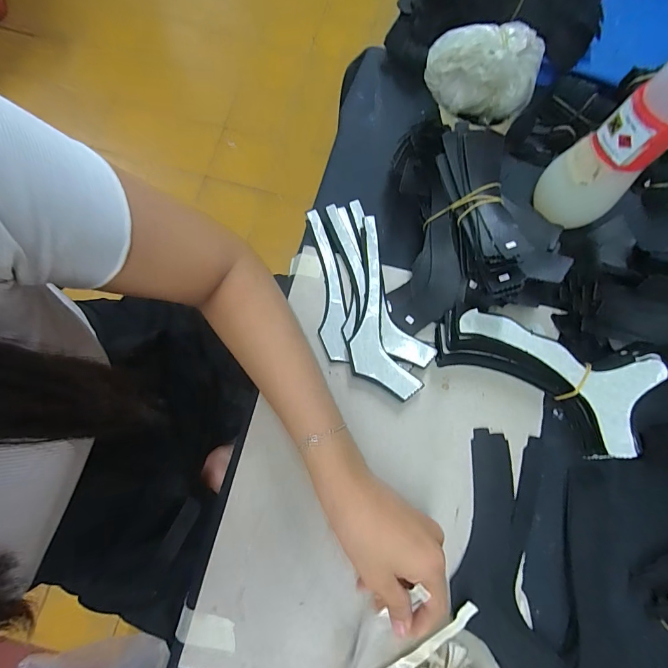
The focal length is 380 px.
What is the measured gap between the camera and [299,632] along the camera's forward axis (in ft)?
1.00

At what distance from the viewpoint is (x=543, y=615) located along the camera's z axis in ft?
1.04

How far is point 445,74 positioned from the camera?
40.0cm

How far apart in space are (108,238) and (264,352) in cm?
13.2

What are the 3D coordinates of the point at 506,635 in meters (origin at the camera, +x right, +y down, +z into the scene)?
(0.144, 0.252, 0.305)

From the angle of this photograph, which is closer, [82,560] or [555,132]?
[82,560]

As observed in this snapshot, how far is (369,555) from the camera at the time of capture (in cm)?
25.6

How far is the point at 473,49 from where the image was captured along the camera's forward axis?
0.38 metres

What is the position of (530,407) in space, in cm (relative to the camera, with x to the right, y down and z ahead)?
(19.0, 7.2, 36.4)

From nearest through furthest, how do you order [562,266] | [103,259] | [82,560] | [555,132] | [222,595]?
1. [103,259]
2. [222,595]
3. [562,266]
4. [82,560]
5. [555,132]

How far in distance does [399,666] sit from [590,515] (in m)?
0.21

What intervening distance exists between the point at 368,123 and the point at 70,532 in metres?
0.55

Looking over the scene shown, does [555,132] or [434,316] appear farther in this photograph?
[555,132]

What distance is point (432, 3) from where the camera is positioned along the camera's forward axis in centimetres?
43.3

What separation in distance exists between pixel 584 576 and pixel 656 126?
375 mm

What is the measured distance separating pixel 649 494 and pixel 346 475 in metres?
0.30

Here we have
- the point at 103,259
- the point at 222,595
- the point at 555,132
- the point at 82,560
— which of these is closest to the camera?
the point at 103,259

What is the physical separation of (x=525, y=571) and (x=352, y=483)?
0.645ft

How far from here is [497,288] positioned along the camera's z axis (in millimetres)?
323

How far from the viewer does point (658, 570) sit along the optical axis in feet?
1.08

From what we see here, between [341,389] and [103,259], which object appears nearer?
[103,259]

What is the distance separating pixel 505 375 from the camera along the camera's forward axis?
0.37m

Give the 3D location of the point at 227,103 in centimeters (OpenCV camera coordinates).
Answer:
(-44.7, -95.6, 160.2)
